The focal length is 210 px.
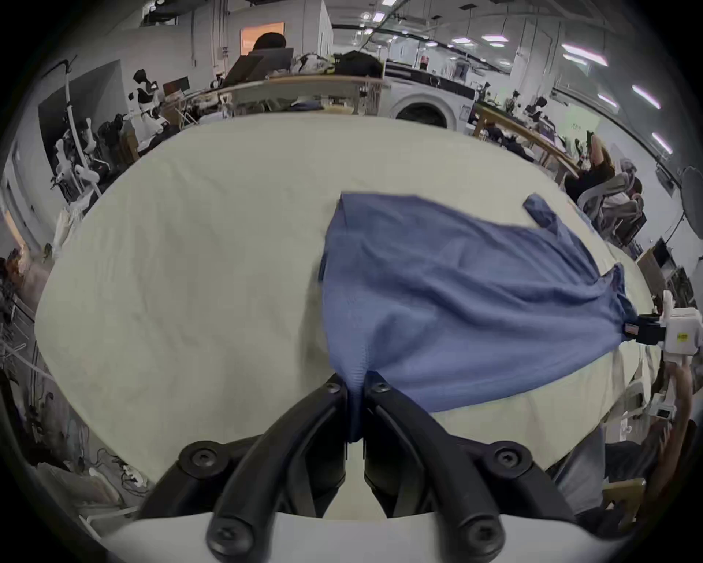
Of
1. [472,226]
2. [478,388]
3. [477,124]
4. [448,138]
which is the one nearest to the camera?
[478,388]

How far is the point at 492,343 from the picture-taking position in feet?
0.55

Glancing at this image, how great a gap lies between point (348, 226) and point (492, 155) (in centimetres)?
82.4

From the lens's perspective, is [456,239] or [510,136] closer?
[456,239]

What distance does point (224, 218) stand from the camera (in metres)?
0.24

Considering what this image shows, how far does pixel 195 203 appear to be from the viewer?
0.26 meters

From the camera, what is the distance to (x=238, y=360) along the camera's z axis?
155 mm

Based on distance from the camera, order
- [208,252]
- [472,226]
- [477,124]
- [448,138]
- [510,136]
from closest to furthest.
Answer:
[208,252], [472,226], [448,138], [477,124], [510,136]

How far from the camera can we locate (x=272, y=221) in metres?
0.24

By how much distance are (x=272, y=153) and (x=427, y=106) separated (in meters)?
1.12

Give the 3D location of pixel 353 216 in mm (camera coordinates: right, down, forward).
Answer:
(1, -76, 235)

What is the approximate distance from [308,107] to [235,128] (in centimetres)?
112.1

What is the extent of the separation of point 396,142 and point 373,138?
0.210 feet

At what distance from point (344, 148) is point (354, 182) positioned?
0.559 feet

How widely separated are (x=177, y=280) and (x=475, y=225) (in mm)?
392

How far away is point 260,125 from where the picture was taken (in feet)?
1.78

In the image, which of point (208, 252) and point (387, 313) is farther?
point (208, 252)

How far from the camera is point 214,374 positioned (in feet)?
0.48

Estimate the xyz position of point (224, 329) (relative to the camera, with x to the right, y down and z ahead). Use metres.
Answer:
(-0.117, 0.044, 0.166)

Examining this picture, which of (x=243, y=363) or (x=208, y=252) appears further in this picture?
(x=208, y=252)

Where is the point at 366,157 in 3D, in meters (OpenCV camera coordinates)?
(0.030, -0.259, 0.383)

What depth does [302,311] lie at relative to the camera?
18.6cm

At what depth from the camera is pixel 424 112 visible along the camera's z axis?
94.2cm
